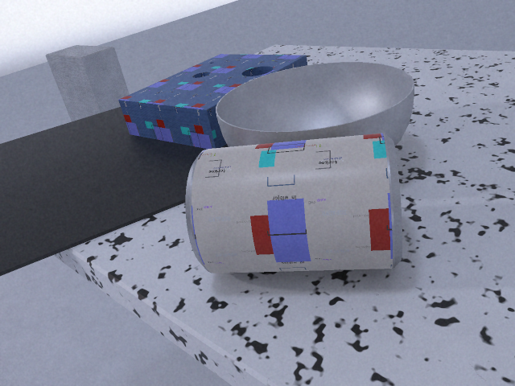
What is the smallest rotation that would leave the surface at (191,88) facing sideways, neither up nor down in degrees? ~90 deg.
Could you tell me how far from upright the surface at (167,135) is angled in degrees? ~0 deg.
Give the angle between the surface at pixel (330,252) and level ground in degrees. ~80 deg.
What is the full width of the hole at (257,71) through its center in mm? ~35mm.
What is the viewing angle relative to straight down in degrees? ~61 deg.
